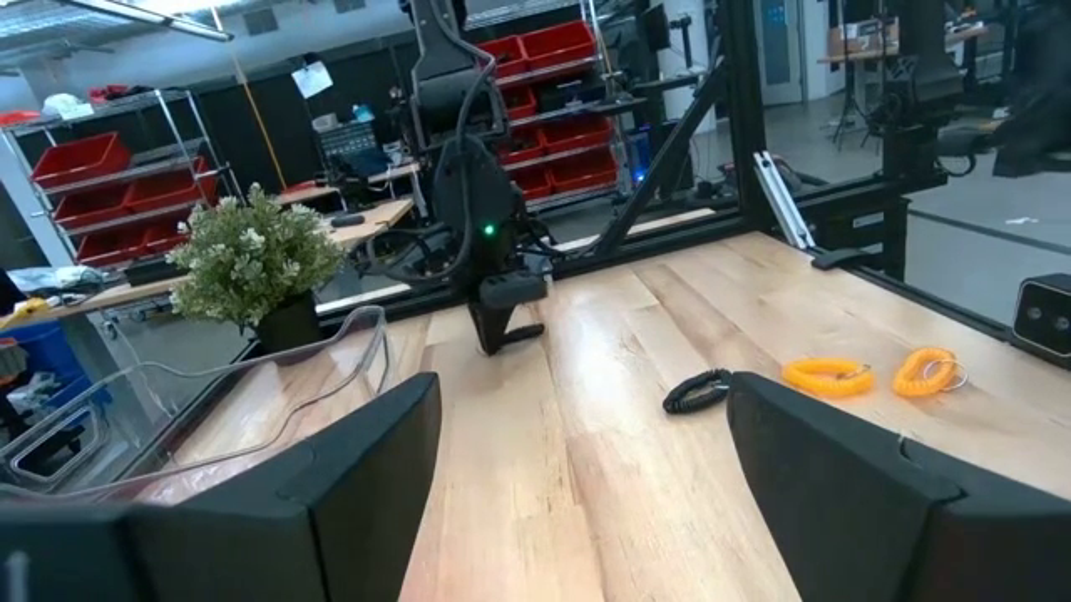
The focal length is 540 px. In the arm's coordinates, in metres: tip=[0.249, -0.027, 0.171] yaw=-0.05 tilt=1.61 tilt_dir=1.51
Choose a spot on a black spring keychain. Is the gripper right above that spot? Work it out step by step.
Black spring keychain: at (700, 392)
Where the gripper would land: below the image
Offset right in the image ≈ 0.084 m
Offset up in the image ≈ 0.291 m
Image right, in the arm's axes = (cos(yaw), sin(yaw)) = (cos(-0.05), sin(-0.05)) = (0.999, -0.050)
Image up, in the arm's axes = (-sin(yaw), cos(yaw)) = (0.050, 0.999)
Move = offset right × image right + offset up × image up = 0.084 × (0.999, -0.050) + 0.291 × (0.050, 0.999) = (0.098, 0.287) m
New position = tip + move = (0.249, -0.027) + (0.098, 0.287) = (0.347, 0.260) m
Length of the move = √(0.098² + 0.287²) = 0.303 m
Lined up (within 0.02 m)? 0.303 ≥ 0.02, so no
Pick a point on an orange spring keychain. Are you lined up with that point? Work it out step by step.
Orange spring keychain: at (830, 377)
Where the gripper would land: below the image
Offset right in the image ≈ 0.181 m
Offset up in the image ≈ 0.281 m
Image right, in the arm's axes = (cos(yaw), sin(yaw)) = (cos(-0.05), sin(-0.05)) = (0.999, -0.050)
Image up, in the arm's axes = (-sin(yaw), cos(yaw)) = (0.050, 0.999)
Move = offset right × image right + offset up × image up = 0.181 × (0.999, -0.050) + 0.281 × (0.050, 0.999) = (0.195, 0.272) m
New position = tip + move = (0.249, -0.027) + (0.195, 0.272) = (0.444, 0.245) m
Length of the move = √(0.195² + 0.272²) = 0.335 m
Lined up (within 0.02 m)? 0.335 ≥ 0.02, so no
